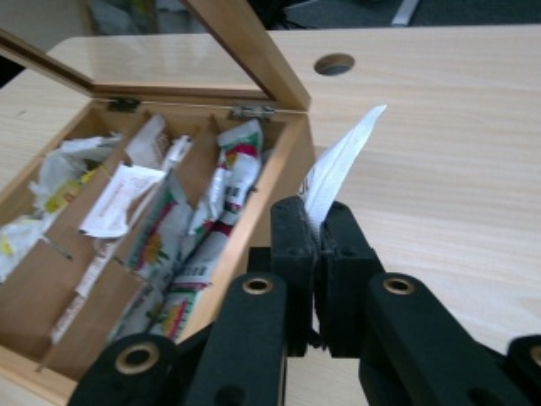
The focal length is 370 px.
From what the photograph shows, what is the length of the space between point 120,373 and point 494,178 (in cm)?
32.3

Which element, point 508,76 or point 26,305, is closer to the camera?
point 26,305

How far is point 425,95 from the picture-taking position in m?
0.378

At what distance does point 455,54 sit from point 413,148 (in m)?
0.157

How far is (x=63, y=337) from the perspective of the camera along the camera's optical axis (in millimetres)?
209

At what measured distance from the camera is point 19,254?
10.48 inches

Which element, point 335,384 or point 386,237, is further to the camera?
point 386,237

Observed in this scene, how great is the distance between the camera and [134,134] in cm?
31.7

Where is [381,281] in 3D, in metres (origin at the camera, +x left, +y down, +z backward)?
(-0.021, 0.015, -0.069)

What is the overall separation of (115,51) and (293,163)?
158 millimetres

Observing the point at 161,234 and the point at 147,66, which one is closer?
the point at 161,234

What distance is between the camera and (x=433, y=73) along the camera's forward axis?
0.397m

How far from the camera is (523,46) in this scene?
394mm

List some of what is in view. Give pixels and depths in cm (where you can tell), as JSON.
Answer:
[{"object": "white tea packet", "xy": [340, 164]}, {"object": "desk", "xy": [494, 170], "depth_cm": 30.3}]

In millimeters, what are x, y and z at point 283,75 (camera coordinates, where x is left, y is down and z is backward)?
(-8, -80, -231)

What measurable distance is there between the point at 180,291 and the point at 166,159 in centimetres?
11.2

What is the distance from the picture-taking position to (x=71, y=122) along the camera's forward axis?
35.2 centimetres

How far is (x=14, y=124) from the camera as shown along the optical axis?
0.528 metres
